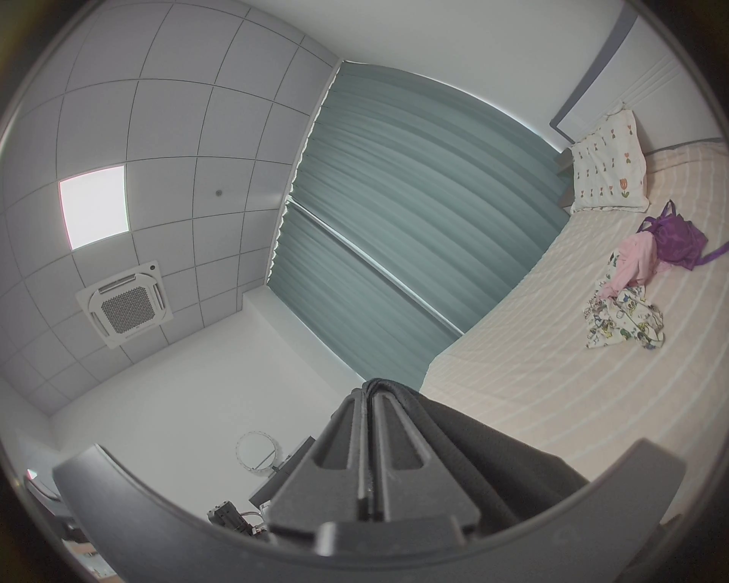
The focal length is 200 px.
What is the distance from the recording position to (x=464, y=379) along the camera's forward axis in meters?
0.972

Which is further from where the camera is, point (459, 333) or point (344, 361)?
point (344, 361)

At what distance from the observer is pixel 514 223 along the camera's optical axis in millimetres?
1287

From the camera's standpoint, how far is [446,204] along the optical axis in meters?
1.506

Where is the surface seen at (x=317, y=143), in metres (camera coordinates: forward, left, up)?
(1.856, 0.522, 1.661)

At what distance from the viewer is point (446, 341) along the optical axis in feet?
6.282

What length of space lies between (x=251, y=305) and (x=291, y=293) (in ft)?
2.199

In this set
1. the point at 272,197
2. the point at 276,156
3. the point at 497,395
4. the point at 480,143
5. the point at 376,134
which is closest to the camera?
the point at 497,395

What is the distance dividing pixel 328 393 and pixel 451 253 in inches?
92.19

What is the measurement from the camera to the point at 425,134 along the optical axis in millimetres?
1353

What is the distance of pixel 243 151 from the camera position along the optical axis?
145.7cm

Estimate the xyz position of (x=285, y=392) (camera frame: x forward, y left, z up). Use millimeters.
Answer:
(2413, 1076, -1382)

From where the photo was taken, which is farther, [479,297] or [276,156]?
[276,156]

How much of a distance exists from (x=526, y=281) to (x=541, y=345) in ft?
2.119

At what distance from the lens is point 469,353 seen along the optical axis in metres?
1.145

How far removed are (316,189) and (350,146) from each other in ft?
2.062

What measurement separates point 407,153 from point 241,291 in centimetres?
291.8

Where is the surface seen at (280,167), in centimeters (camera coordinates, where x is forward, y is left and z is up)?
(194.4, 96.6, 143.4)

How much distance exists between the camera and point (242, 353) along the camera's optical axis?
2519 mm

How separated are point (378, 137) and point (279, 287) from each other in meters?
2.524

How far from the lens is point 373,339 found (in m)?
2.426

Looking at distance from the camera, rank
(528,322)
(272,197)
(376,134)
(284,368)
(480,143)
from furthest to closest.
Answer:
(284,368) > (272,197) > (376,134) > (480,143) > (528,322)

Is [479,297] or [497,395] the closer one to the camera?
[497,395]
